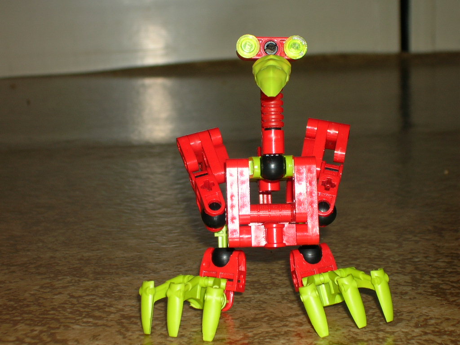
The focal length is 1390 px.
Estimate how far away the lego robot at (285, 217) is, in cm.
49.7
